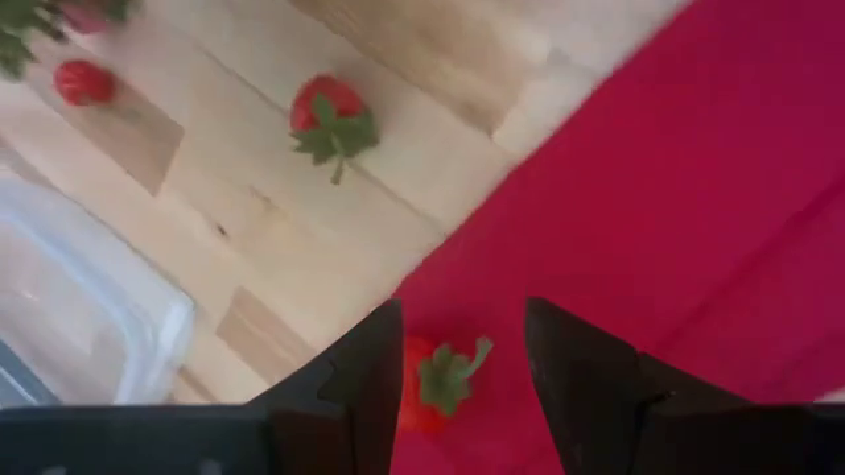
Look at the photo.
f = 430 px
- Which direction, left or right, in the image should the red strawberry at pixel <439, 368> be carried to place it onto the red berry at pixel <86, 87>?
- left
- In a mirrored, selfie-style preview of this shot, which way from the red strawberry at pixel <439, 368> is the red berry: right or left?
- right
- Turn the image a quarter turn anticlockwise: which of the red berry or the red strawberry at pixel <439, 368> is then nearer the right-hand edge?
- the red strawberry
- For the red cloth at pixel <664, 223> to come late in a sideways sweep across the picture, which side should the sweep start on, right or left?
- left
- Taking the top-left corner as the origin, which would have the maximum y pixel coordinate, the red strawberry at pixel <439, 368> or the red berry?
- the red strawberry
